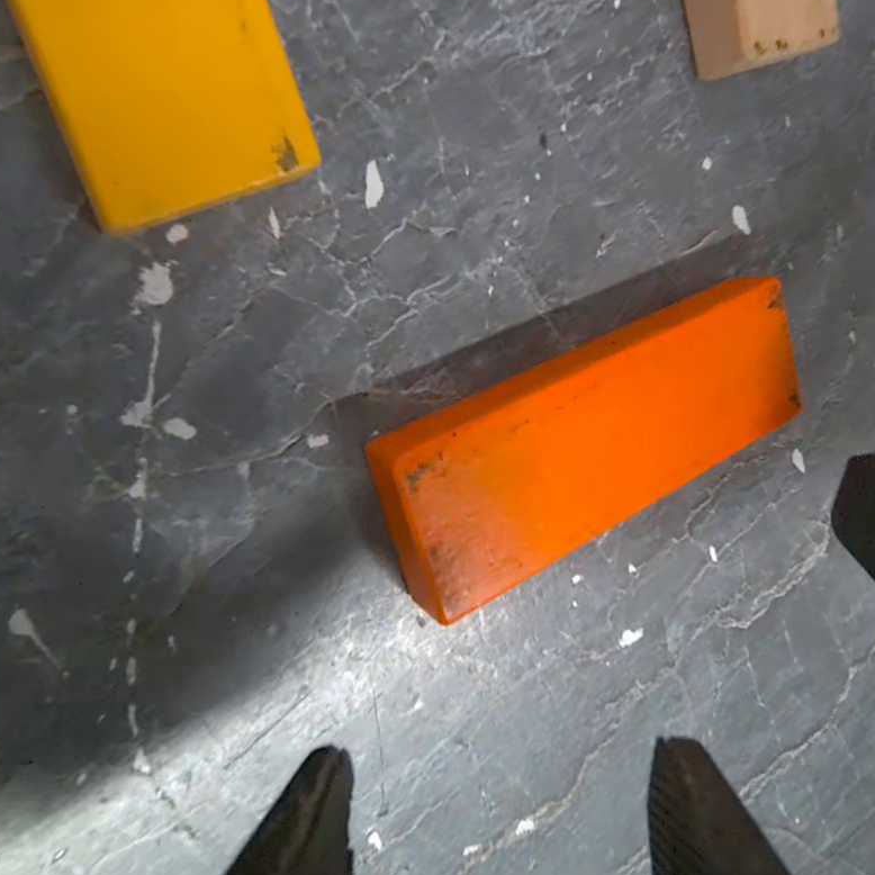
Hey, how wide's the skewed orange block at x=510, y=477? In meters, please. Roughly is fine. About 0.03 meters across.
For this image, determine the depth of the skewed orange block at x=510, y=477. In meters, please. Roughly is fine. About 0.12 meters.
